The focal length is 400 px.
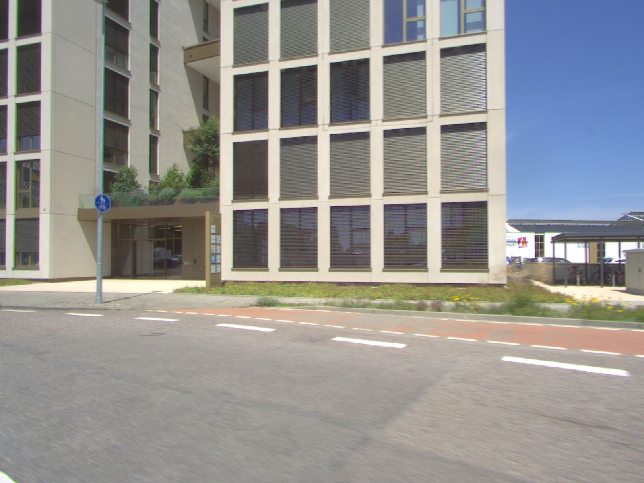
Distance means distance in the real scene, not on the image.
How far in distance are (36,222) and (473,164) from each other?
26238 mm

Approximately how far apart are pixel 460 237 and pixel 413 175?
3.55m

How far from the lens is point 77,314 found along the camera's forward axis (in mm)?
10706

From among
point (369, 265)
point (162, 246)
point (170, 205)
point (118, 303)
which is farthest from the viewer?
point (162, 246)

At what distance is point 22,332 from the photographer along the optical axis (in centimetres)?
788

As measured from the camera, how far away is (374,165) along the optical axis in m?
19.2

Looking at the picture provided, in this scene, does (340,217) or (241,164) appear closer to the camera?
(340,217)

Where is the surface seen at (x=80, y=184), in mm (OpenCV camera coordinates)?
(-15810, -3554, 26741)

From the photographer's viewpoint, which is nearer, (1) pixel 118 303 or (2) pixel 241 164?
(1) pixel 118 303

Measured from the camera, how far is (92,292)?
17.3 meters

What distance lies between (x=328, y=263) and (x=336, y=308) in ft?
26.6

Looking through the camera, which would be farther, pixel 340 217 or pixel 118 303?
pixel 340 217

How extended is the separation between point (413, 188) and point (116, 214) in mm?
18851

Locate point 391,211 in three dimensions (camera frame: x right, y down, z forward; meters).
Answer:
(3.45, -1.45, 19.39)

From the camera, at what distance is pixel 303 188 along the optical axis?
20.4 m

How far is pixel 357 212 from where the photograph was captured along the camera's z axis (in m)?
19.6

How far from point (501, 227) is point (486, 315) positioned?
9.48 metres

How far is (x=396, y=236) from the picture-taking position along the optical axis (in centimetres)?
1905

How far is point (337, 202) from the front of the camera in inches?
776

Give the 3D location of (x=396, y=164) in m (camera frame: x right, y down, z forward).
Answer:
(3.62, -3.57, 19.07)

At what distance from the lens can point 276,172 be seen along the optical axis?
2074cm

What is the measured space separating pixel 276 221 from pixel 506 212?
11.1 metres

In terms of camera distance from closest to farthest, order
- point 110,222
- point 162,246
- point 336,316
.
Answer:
point 336,316, point 110,222, point 162,246
